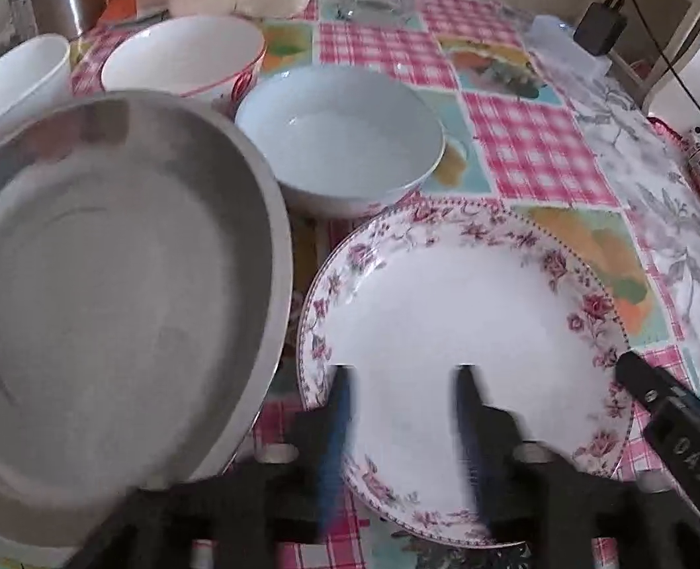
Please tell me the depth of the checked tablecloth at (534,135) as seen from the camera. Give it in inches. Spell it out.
twelve inches
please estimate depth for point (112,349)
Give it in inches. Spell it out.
six inches
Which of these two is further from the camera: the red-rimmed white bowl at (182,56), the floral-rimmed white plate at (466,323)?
the red-rimmed white bowl
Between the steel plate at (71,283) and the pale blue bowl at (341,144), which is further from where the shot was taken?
the pale blue bowl
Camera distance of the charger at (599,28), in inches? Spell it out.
fourteen inches
